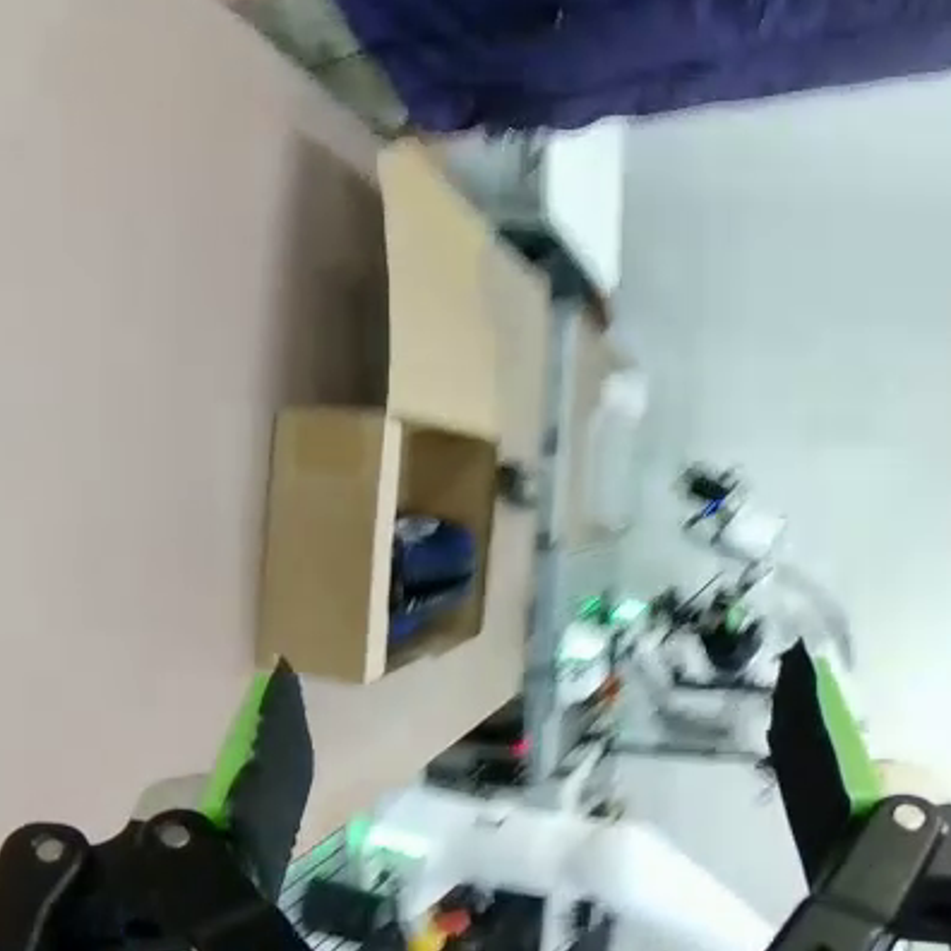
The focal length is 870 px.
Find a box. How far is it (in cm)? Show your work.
Pixel: (323, 577)
Opposite edges: (368, 680), (410, 144)
Size in the image = sqrt((410 - 368)^2 + (680 - 144)^2) = 538 px
Physical size: about 38.0 cm
Depth = focal length * physical size / size in the image = 870 * 38.0 / 538 = 61.4 cm
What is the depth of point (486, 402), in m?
0.760
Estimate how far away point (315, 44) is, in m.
0.691
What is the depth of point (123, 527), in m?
0.445
